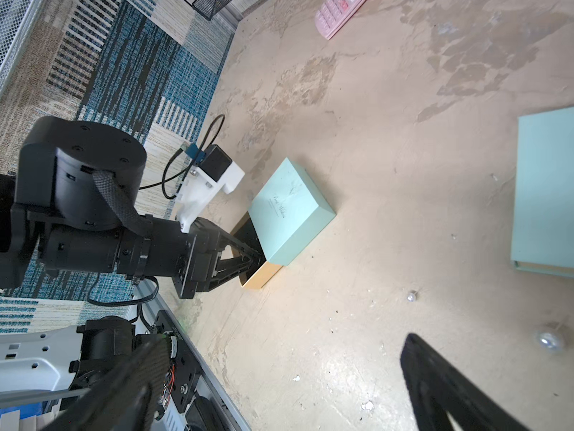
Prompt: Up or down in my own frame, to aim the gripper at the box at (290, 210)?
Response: down

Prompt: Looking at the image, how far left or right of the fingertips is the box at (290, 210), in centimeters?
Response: right by 0.8 cm

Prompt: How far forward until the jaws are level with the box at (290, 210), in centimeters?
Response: about 20.6 cm

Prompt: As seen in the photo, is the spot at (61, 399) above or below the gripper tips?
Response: below

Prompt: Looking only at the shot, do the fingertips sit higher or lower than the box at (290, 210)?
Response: lower

